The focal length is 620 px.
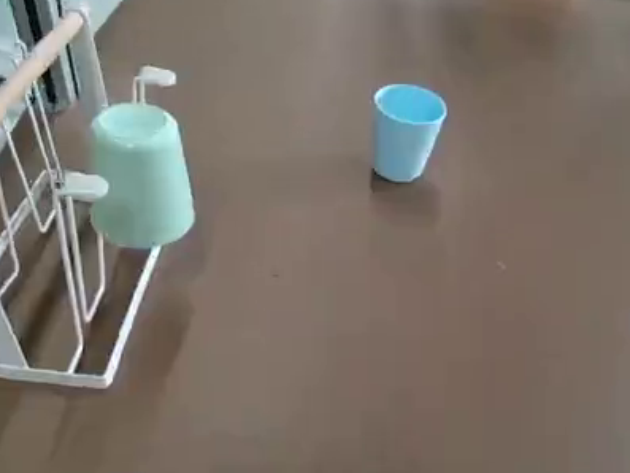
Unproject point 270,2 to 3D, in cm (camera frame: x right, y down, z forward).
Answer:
(-6.6, -35.8, 98.8)

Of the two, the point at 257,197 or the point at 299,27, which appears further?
the point at 299,27

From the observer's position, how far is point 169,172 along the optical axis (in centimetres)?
44.1

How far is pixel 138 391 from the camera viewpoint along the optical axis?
18.22 inches

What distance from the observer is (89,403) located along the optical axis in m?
0.452

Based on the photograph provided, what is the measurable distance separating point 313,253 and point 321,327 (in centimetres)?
9.0

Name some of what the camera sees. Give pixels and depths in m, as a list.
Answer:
- mint cup (143, 173): 0.429 m

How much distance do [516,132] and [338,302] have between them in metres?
0.389

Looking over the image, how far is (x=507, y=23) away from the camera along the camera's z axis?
3.392ft

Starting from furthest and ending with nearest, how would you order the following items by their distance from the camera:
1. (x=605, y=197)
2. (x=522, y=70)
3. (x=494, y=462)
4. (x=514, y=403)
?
(x=522, y=70) → (x=605, y=197) → (x=514, y=403) → (x=494, y=462)

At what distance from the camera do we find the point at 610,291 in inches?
23.12

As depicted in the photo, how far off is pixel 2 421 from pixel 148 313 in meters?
0.132

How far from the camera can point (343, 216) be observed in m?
0.632

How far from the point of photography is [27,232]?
0.574 meters

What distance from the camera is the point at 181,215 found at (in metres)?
0.471

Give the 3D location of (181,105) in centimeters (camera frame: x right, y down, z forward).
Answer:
(-15.5, -15.2, 75.2)

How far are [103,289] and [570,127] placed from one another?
62.1 cm

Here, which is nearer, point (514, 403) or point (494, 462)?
point (494, 462)
